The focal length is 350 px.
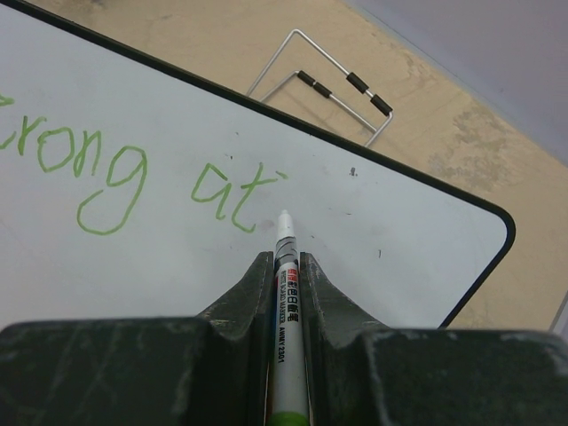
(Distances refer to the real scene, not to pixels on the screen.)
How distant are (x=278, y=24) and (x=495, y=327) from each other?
507mm

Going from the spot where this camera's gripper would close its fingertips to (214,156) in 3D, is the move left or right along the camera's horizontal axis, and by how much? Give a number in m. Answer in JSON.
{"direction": "left", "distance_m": 0.042}

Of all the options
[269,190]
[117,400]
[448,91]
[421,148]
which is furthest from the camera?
[448,91]

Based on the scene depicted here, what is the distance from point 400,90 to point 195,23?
1.025 feet

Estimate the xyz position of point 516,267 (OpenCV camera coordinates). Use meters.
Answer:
(0.284, 0.062, 0.436)

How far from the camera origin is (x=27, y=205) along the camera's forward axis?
211 mm

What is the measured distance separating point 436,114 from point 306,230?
1.264 feet

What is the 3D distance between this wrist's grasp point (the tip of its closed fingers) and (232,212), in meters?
0.071

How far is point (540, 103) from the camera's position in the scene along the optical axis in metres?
0.503

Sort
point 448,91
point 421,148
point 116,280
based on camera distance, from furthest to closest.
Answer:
point 448,91 > point 421,148 > point 116,280

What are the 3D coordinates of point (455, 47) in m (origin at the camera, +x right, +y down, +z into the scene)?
(0.251, -0.260, 0.525)

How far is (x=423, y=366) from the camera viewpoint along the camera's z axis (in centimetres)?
3.1

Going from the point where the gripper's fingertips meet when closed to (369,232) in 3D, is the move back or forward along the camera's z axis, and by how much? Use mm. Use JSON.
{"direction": "forward", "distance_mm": 59}

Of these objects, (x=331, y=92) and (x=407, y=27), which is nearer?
(x=331, y=92)

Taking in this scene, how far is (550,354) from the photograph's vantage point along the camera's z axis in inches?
1.25

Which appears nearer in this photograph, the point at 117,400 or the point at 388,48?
the point at 117,400

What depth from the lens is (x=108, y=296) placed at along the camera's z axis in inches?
8.90

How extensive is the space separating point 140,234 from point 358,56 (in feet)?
1.448

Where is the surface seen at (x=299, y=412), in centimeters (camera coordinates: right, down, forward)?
(0.2, 4.4, 7.8)

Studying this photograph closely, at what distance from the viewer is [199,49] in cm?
48.5

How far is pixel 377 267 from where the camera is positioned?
0.216 metres

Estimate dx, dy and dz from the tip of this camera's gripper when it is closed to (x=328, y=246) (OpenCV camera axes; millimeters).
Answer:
(24, -1, 63)

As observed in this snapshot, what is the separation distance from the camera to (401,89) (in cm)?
50.7

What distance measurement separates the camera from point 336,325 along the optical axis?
0.249 ft

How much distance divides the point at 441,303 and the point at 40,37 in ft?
0.890

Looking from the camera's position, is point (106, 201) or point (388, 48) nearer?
point (106, 201)

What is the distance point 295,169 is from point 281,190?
0.048 feet
